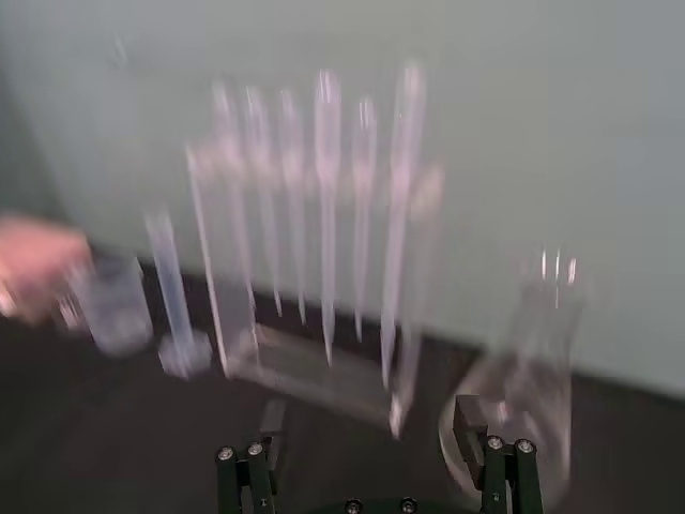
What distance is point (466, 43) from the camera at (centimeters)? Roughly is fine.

Roughly 49 centimeters.

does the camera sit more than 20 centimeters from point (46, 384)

Yep.

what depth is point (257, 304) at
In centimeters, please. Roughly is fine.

Roughly 44 centimeters.

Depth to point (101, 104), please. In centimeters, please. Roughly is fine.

Roughly 76 centimeters.

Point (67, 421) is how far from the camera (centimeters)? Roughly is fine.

Roughly 31 centimeters.

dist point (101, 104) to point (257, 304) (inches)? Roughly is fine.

Roughly 23 inches.

